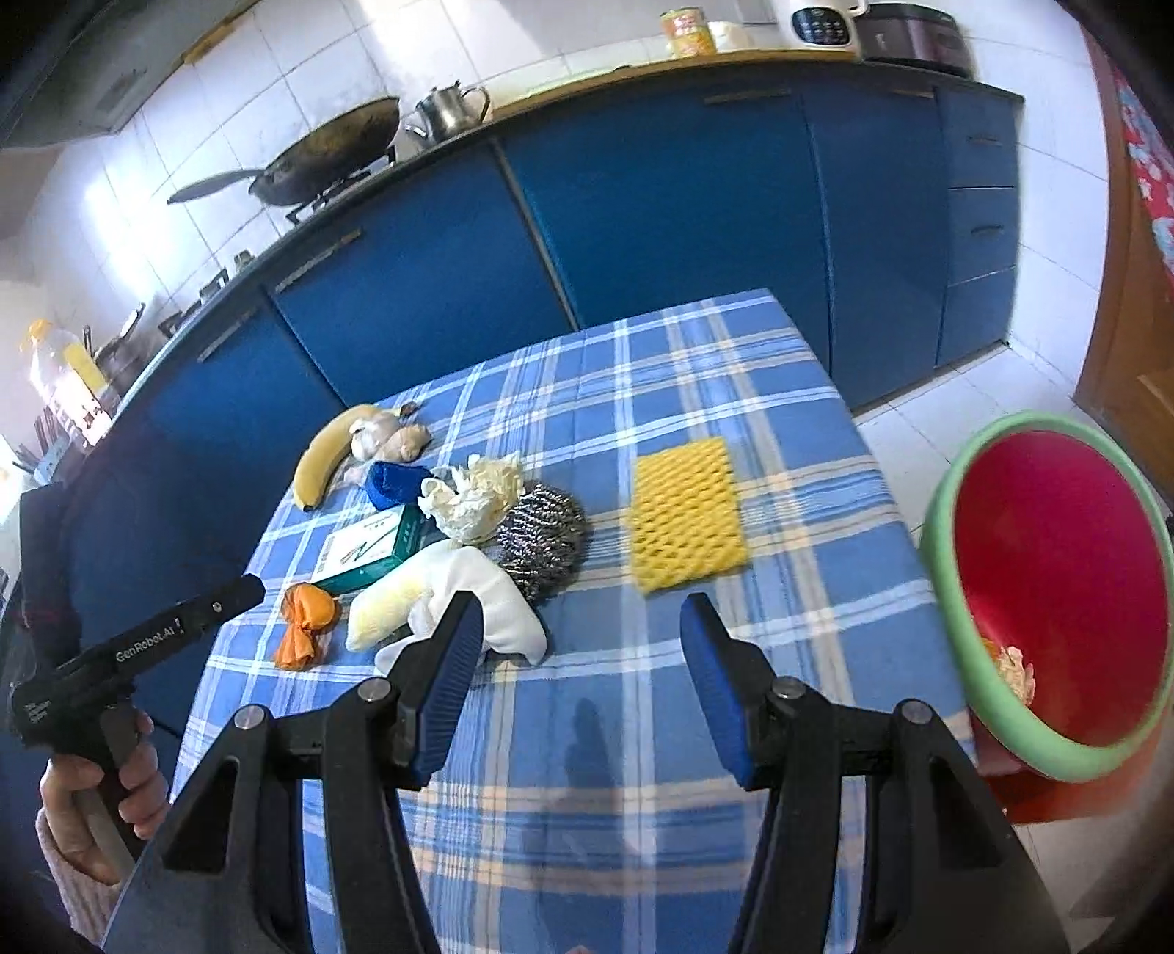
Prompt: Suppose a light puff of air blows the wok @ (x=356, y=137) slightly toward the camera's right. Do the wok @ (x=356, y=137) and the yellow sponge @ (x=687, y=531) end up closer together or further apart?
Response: closer together

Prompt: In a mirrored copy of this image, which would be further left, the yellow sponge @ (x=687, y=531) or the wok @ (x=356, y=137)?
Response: the yellow sponge

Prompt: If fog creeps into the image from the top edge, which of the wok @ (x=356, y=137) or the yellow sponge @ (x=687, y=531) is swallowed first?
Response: the wok

